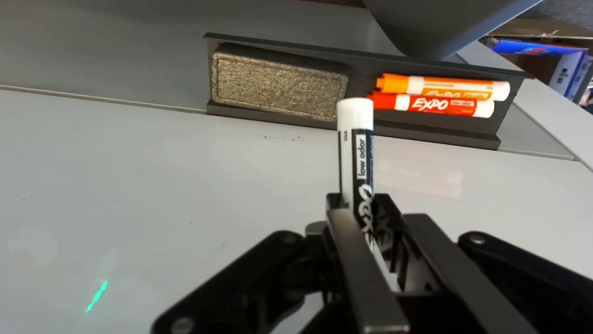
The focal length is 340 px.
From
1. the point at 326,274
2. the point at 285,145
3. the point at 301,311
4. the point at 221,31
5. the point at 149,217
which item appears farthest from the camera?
the point at 221,31

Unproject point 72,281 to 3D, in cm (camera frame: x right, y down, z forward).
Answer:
(-12.0, 6.0, 18.1)

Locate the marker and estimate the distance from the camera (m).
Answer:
(360,171), 0.153 m

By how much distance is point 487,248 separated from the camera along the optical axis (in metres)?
0.116

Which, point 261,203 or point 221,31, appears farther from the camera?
point 221,31

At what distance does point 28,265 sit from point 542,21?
53.15 inches

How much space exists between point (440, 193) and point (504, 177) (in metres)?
0.079

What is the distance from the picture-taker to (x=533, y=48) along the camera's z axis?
0.940m

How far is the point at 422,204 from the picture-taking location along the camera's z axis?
27.0 centimetres

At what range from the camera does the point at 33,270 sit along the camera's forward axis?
0.185 meters

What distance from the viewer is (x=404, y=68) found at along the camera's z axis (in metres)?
0.321

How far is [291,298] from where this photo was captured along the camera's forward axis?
0.118 metres

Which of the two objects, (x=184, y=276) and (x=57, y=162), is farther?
(x=57, y=162)

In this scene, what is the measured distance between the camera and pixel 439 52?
461 millimetres

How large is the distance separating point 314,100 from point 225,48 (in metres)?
0.095

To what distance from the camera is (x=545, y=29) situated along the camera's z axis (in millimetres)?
968

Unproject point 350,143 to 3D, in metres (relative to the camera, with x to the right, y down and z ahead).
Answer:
(0.024, -0.012, 0.155)

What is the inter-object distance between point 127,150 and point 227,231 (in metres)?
0.132
